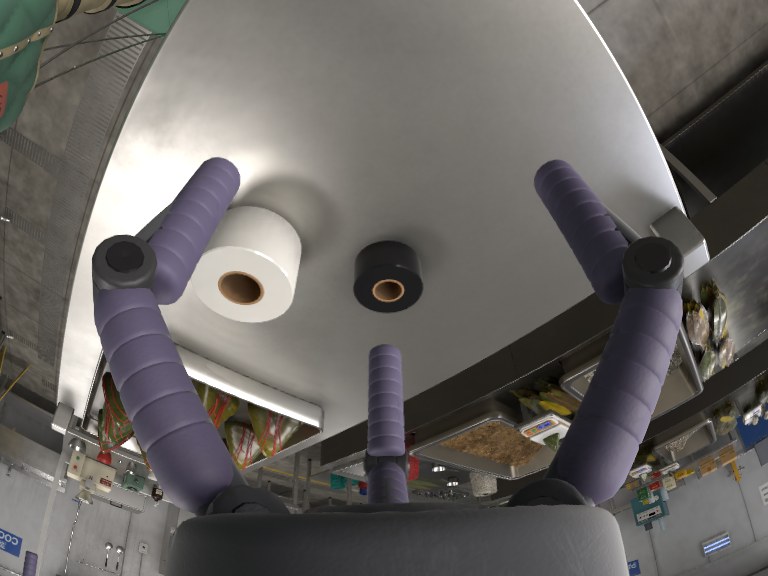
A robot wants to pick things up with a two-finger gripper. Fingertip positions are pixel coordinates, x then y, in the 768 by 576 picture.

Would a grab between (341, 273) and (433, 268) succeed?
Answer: Yes

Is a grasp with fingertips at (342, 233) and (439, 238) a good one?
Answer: No

